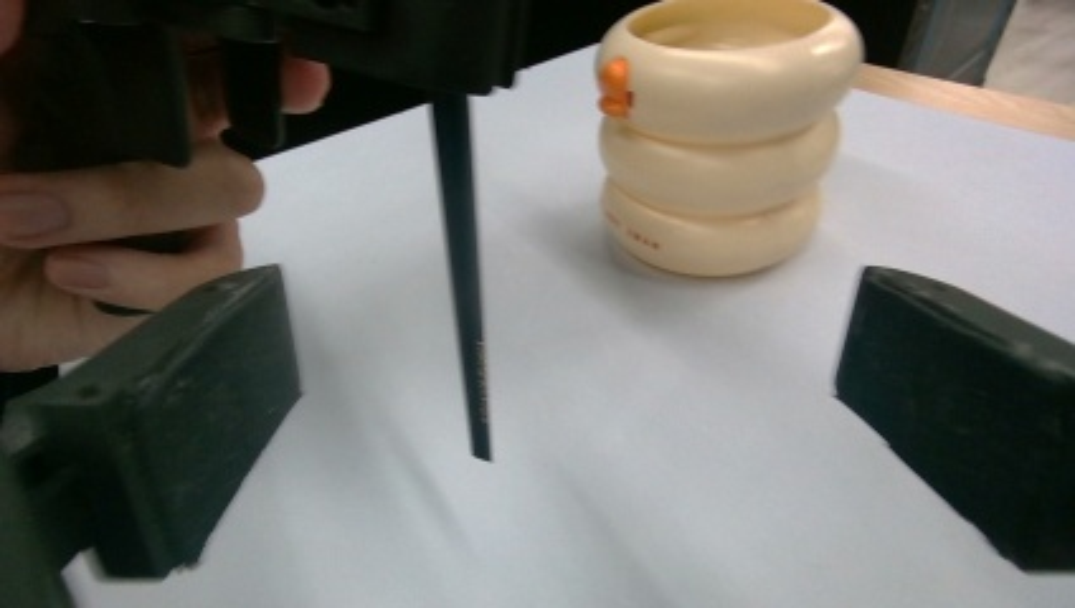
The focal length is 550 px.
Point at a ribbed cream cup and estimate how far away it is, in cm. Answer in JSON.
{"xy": [721, 140], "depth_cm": 20.3}
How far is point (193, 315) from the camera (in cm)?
7.2
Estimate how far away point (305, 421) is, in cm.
21.9
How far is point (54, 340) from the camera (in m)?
0.16
